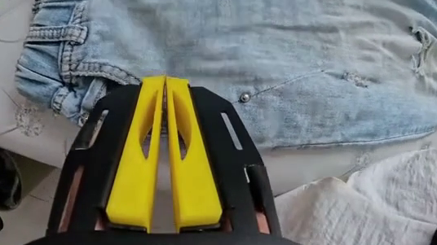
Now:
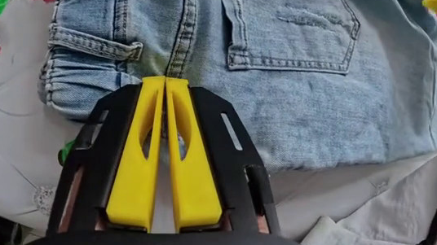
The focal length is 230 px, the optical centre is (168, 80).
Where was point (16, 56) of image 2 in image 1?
out of view
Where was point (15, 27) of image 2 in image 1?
out of view
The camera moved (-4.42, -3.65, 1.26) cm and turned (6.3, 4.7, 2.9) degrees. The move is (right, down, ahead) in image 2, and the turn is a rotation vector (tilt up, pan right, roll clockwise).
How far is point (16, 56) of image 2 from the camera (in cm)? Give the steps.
Match in image 1: out of view, so can't triangulate
Depth by eye ≈ 17.0 cm
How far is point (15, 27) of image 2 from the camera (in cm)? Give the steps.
Match in image 1: out of view, so can't triangulate
Depth by eye ≈ 17.3 cm
